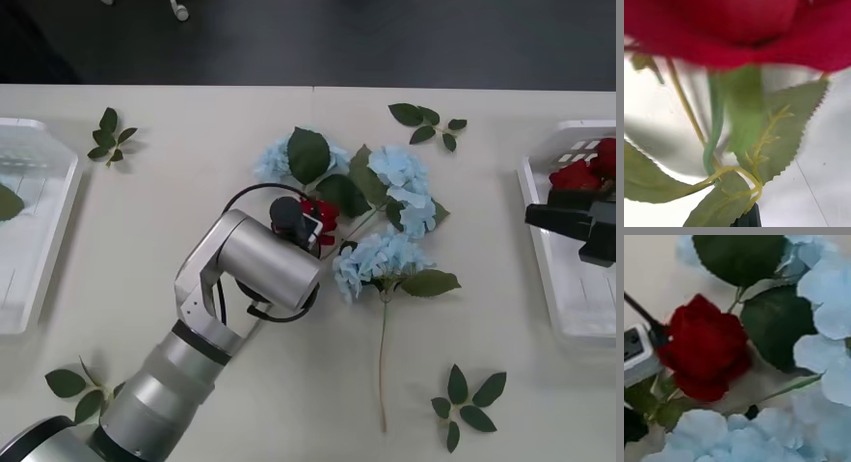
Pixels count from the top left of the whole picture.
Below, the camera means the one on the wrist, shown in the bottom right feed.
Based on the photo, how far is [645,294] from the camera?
1.909 feet

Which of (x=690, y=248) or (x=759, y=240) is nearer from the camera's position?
(x=759, y=240)

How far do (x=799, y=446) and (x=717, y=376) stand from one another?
0.11 metres

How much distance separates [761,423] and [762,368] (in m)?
0.12

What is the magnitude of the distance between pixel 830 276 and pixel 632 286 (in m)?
0.33

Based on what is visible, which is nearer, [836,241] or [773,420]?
[773,420]

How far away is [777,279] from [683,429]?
0.22 meters

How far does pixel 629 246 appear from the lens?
0.64 m

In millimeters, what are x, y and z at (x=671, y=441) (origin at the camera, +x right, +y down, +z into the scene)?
(-47, 67, 333)

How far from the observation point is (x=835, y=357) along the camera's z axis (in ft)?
1.02

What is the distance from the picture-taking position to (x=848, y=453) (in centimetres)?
32.6

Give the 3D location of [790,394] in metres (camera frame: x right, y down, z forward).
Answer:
(0.049, 0.042, 0.420)

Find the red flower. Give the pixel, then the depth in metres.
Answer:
[706,347], 0.401 metres

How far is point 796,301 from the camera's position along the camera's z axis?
434 millimetres

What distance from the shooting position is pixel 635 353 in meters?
0.38

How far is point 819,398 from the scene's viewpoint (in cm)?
31.4

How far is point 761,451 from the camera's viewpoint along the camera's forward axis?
31.7 centimetres
